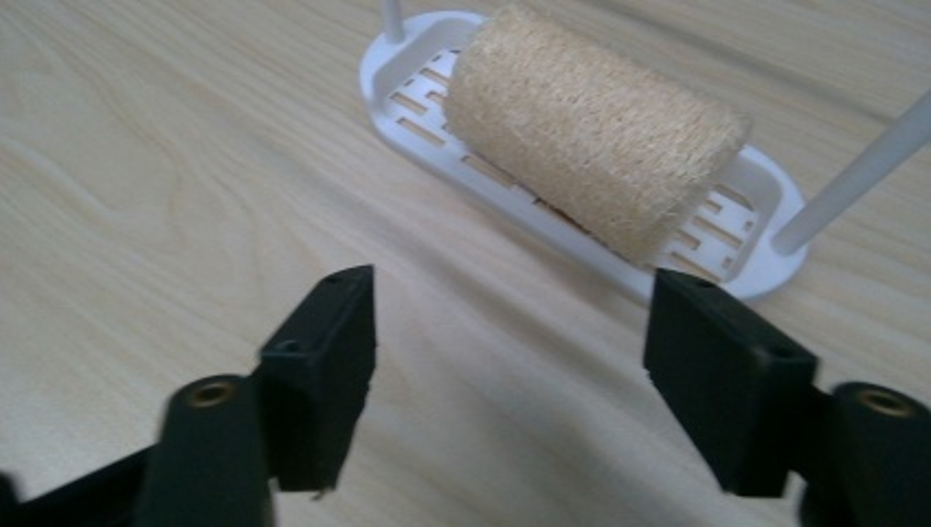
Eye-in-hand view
For a 3 inches opening, is the tan loofah roll narrow enough?
a. Yes b. No
a
how long is the tan loofah roll
a. 4.5 inches b. 3.2 inches c. 2.2 inches d. 6.5 inches
b
How far does the tan loofah roll lie from the point of view of this shot?
a. 5.1 inches b. 15.7 inches c. 27.6 inches d. 8.9 inches
a
